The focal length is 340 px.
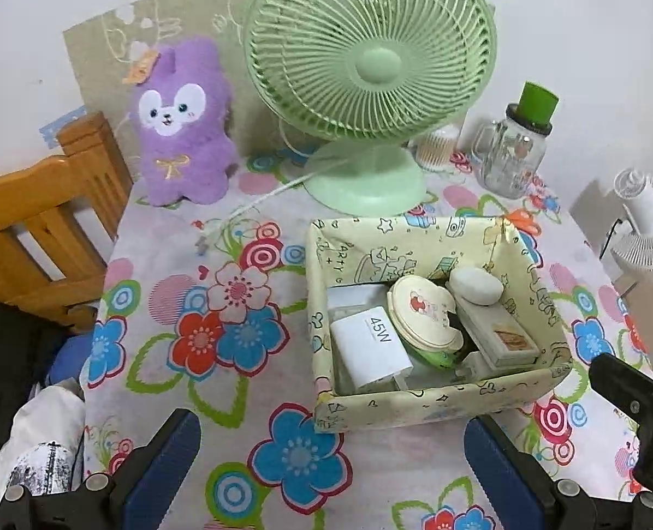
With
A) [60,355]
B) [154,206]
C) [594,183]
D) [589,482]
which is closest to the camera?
[589,482]

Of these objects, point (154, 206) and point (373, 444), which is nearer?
point (373, 444)

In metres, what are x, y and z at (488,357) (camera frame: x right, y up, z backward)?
(0.131, -0.070, -0.239)

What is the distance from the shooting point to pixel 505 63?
429 mm

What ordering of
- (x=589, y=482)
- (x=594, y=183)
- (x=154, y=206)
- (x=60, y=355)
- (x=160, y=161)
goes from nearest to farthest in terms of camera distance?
1. (x=589, y=482)
2. (x=160, y=161)
3. (x=154, y=206)
4. (x=60, y=355)
5. (x=594, y=183)

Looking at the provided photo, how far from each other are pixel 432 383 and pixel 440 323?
0.180ft

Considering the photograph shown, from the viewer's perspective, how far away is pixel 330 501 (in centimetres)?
22.0

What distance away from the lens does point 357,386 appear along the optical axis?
224 mm

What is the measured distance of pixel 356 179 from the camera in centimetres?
43.6

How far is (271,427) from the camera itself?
0.259m

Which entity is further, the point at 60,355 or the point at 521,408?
the point at 60,355

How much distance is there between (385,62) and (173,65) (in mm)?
277

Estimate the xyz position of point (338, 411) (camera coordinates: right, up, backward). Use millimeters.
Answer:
(7, -89, -190)

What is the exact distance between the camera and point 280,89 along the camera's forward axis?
27.0cm

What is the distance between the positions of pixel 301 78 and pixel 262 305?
22.0cm

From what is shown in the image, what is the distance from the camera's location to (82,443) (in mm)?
379

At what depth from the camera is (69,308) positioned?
0.631 meters

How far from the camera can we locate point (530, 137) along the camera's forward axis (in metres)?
0.389

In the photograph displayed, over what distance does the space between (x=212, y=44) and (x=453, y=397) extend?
46.2 centimetres

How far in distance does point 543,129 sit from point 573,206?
52.1cm

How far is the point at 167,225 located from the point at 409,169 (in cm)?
34.1

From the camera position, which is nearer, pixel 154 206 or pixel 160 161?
pixel 160 161

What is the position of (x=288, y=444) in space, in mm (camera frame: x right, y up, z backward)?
(-33, -149, -250)
